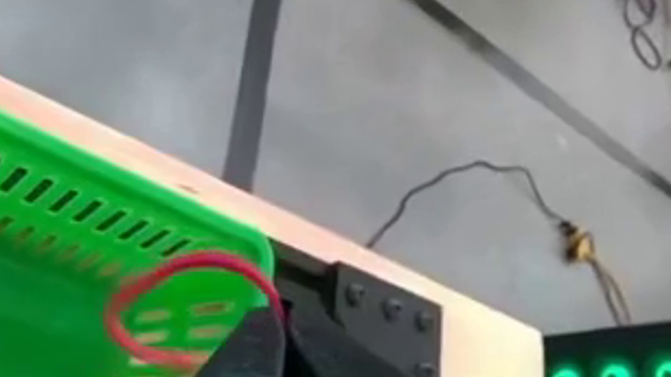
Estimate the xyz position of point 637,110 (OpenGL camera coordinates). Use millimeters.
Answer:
(1111, 288, -2889)

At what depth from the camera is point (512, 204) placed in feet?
6.949

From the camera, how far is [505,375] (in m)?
0.358

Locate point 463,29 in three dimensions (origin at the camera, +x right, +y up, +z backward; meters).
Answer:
(0.362, 0.462, -2.185)

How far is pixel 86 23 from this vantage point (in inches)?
49.60

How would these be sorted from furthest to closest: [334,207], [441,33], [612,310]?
[612,310], [441,33], [334,207]

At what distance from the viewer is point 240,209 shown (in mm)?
260

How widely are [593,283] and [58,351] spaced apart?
2319 millimetres

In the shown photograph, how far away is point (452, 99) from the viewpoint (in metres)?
2.049

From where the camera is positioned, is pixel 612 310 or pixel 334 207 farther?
pixel 612 310

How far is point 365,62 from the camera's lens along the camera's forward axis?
71.41 inches

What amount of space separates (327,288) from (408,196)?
153.9 cm

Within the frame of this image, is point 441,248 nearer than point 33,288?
No

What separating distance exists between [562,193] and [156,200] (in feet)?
7.488

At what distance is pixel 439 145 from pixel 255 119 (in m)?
0.623

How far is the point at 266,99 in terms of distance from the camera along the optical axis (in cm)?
153.5

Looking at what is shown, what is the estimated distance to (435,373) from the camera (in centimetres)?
28.8
